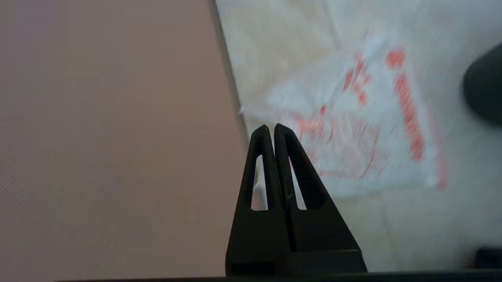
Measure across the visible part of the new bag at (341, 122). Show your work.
Actual size ≈ 33.5 cm
Endpoints: (314, 62), (373, 192)
Size in the image = √((373 − 314)² + (192 − 62)²) = 143 px
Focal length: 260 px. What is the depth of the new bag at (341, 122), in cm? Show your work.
Depth = focal length × actual size ÷ size in the image = 260 × 33.5 ÷ 143 = 60.9 cm
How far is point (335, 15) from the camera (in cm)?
74.0
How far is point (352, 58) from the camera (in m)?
0.590
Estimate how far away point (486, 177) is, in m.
0.607
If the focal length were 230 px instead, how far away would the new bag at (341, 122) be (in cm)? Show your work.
Depth = focal length × actual size ÷ size in the image = 230 × 33.5 ÷ 143 = 53.9 cm
